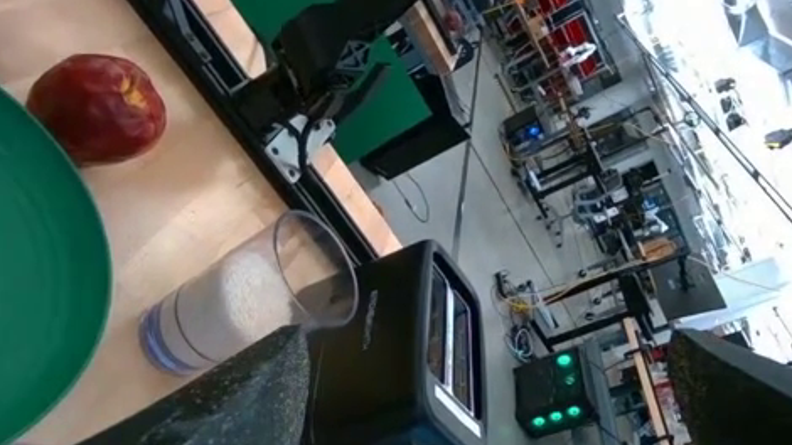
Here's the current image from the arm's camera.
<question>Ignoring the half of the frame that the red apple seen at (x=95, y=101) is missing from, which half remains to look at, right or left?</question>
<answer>Left.</answer>
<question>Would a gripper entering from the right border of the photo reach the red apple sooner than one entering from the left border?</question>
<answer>No.</answer>
